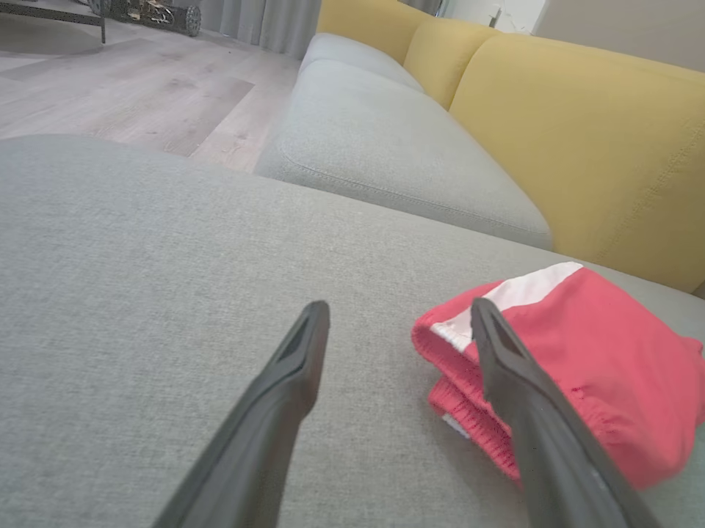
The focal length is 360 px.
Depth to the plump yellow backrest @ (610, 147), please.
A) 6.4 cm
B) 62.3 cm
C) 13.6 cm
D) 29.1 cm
B
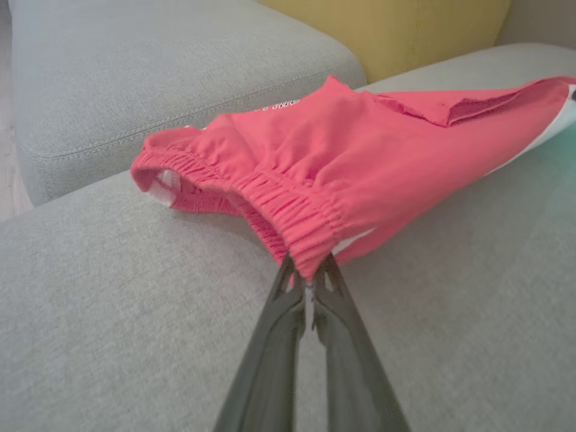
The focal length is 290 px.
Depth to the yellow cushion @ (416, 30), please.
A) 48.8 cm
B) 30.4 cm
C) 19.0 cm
A
